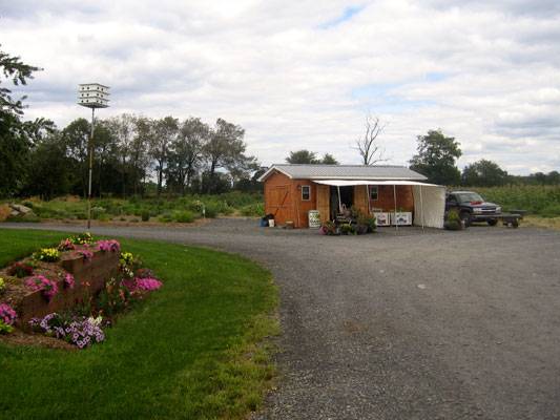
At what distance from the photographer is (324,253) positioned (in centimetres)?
1322

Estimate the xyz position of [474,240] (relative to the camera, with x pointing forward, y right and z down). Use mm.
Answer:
(15945, 6971, 1113)

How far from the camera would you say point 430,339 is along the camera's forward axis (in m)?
5.35

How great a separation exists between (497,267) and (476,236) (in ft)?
24.7

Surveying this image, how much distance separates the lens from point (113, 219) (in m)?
23.4

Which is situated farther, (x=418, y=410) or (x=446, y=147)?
(x=446, y=147)

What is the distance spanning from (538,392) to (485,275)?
5973mm

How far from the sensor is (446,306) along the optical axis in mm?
6970

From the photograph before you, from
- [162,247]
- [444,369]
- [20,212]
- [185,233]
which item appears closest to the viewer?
[444,369]

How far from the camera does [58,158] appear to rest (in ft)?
143

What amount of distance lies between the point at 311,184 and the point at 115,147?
32.9 metres

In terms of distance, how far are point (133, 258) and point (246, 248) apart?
17.8 ft

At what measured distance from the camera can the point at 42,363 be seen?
13.7 feet

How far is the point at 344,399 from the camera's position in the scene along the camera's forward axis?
3.80 m

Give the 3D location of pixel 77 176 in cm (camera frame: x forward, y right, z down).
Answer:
(4624, -2107, -344)

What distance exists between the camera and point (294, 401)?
3.79 meters

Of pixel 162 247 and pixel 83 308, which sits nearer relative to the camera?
pixel 83 308

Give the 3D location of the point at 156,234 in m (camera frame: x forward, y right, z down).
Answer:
(17.26, -4.81, 0.96)

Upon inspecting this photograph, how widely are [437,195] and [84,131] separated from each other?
129 ft

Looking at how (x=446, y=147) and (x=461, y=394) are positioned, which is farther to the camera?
(x=446, y=147)

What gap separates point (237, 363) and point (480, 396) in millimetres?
2289

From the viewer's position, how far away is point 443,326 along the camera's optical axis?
5904mm

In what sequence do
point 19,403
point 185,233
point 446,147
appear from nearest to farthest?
point 19,403, point 185,233, point 446,147
